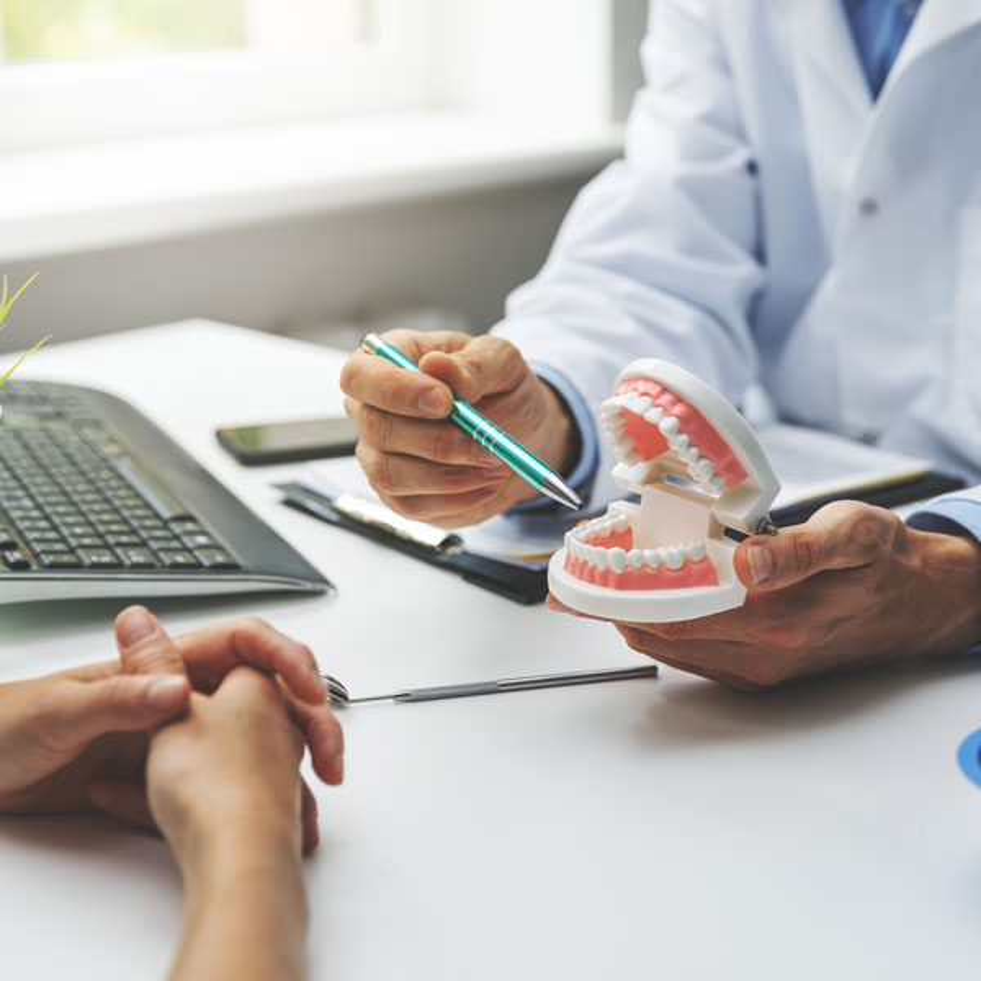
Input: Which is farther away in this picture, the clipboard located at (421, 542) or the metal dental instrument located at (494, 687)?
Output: clipboard
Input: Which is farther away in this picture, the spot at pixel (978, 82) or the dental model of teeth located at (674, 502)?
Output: spot at pixel (978, 82)
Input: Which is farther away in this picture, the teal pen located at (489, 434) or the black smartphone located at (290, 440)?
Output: black smartphone
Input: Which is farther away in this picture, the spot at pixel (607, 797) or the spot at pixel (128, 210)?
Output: spot at pixel (128, 210)
